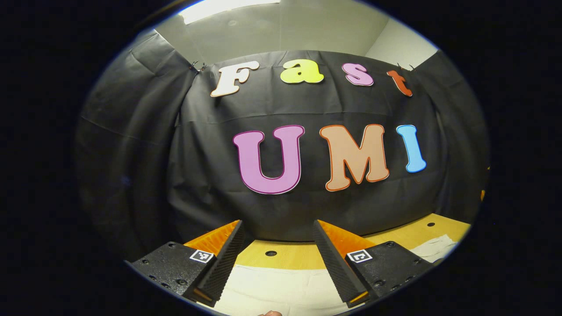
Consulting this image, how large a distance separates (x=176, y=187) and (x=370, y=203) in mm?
950

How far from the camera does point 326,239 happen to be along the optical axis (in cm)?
9.7

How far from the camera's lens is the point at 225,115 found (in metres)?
0.623

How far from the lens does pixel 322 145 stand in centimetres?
55.2

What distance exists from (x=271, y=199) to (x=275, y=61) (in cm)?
87.5

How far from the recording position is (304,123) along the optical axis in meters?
0.571

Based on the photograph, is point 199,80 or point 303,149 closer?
point 303,149

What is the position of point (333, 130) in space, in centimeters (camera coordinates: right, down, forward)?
(21.8, -14.5, 54.9)

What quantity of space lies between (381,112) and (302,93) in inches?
16.42

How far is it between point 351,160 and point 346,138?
11.0 centimetres

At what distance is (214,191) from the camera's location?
1.969ft

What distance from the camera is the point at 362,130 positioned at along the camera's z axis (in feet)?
1.769

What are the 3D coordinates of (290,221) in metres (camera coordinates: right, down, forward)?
(0.041, 0.303, 0.567)

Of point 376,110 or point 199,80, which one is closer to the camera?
point 376,110

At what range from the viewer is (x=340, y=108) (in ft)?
1.856

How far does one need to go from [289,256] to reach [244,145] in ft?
1.916

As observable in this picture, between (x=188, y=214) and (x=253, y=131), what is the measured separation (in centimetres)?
59.7

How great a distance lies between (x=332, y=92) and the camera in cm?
58.0

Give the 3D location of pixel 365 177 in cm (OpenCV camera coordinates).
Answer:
(35.5, 8.0, 51.6)

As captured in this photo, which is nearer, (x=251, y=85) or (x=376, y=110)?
(x=376, y=110)

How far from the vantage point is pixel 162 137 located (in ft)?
1.775
